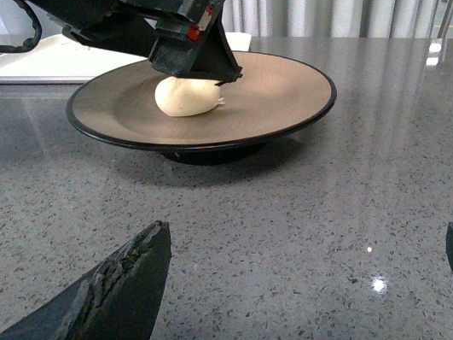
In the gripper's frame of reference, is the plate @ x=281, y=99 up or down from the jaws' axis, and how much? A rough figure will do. down by 5 centimeters
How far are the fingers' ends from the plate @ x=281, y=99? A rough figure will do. 24 centimeters
